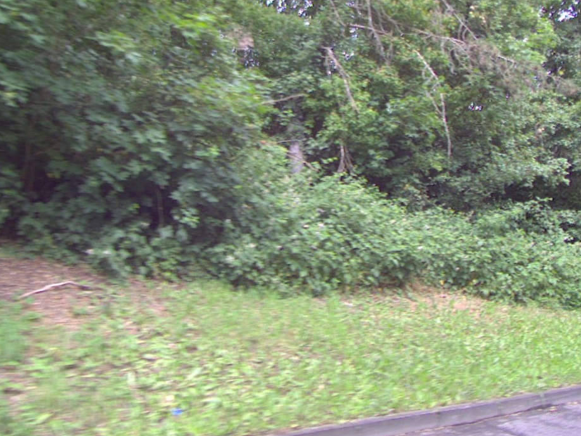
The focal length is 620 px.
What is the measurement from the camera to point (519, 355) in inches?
322

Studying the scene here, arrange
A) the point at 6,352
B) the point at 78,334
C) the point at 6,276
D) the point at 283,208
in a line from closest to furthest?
the point at 6,352, the point at 78,334, the point at 6,276, the point at 283,208

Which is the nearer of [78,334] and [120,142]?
[78,334]

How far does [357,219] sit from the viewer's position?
10.3 metres

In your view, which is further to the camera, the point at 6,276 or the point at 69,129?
the point at 69,129

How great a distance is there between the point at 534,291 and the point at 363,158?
14.1ft

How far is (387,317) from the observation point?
856cm

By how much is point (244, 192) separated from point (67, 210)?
2.66 meters

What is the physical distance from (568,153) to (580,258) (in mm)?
4436

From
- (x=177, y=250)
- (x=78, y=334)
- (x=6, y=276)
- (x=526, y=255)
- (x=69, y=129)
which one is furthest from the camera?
(x=526, y=255)

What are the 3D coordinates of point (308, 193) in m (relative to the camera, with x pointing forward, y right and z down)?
(10.21, 0.27, -0.37)

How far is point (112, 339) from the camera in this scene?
5.75 metres

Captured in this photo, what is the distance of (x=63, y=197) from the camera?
7.80 m

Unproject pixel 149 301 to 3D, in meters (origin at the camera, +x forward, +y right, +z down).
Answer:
(6.94, -1.62, 0.91)

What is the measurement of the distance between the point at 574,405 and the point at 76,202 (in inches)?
252

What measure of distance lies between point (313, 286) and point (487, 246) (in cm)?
474

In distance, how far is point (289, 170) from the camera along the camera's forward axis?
12.3m

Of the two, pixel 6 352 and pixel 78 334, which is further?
pixel 78 334

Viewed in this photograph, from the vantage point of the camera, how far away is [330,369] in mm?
6567

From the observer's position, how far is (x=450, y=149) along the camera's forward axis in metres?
14.6

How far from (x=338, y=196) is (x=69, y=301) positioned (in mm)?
5214

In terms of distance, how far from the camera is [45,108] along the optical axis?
851cm

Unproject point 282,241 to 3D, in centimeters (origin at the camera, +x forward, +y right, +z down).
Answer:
(915, -13, 34)
